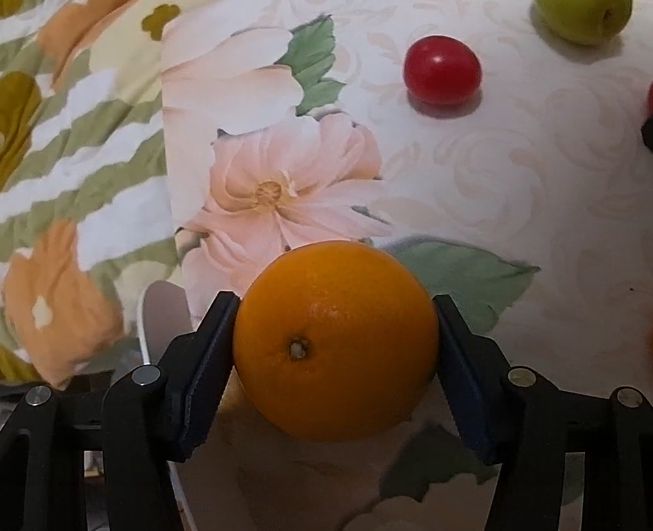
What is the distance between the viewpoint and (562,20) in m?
0.126

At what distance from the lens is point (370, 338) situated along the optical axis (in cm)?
9.0

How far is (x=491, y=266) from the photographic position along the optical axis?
0.130 m

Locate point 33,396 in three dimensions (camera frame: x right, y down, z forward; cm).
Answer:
(-6.4, 3.2, 6.4)

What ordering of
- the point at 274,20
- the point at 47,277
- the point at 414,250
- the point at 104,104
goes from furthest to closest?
the point at 104,104, the point at 47,277, the point at 274,20, the point at 414,250

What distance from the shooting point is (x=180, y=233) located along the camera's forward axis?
155 millimetres

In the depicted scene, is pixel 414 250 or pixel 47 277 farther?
pixel 47 277

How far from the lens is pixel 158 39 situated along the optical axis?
46.3 cm

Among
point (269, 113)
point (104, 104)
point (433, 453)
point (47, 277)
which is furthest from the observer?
point (104, 104)

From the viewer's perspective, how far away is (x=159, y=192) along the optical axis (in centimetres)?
39.4

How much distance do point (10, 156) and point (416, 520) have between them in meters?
0.780

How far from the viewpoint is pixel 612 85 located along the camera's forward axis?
0.133 metres

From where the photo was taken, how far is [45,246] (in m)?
0.443

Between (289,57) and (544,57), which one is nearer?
(544,57)

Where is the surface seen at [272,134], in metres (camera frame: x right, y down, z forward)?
(-0.024, -0.058, 0.166)

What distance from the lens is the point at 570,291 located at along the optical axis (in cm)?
12.0

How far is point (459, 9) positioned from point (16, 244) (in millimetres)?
625

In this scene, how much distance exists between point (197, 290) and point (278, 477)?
77 millimetres

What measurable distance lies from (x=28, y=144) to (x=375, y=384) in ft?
2.423

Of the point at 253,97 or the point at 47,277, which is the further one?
the point at 47,277

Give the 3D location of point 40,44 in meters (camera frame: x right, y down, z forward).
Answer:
(-0.547, -0.380, 0.490)

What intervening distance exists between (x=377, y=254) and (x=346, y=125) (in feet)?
0.255

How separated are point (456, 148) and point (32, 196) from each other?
0.609 meters
